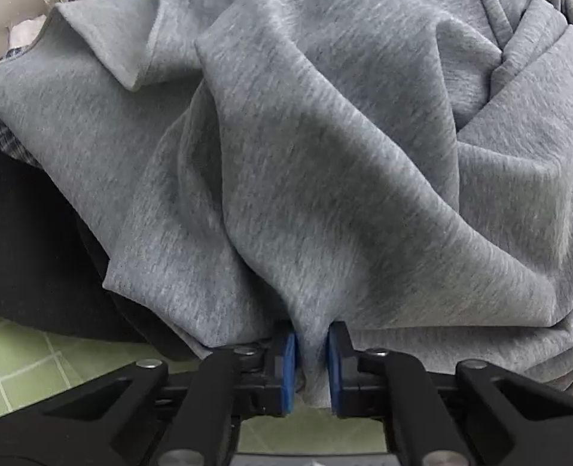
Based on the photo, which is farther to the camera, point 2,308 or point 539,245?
point 2,308

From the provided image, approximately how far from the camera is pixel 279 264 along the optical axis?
0.143 meters

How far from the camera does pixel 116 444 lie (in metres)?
0.070

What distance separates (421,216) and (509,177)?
4.5cm

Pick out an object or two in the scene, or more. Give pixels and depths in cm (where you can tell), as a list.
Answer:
- crumpled grey sweatshirt (362, 126)
- dark garment (15, 258): 25.7 cm

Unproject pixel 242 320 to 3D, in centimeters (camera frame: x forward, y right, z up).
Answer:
(15.2, -1.5, -3.0)

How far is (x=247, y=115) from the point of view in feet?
0.438

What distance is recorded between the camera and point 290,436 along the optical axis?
0.982 feet

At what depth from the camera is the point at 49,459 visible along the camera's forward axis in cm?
6.0

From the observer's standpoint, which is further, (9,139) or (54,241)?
(54,241)

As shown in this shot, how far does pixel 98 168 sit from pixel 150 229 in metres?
0.063

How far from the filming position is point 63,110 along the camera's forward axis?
8.05 inches

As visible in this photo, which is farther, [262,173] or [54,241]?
[54,241]

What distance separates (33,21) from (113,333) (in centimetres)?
27.1

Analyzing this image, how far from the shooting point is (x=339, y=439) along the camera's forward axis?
1.000 feet

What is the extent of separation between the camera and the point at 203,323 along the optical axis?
0.501 feet

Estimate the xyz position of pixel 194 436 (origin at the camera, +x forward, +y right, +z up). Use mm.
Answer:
(72, -16, -36)

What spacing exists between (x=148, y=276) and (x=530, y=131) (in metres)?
0.155
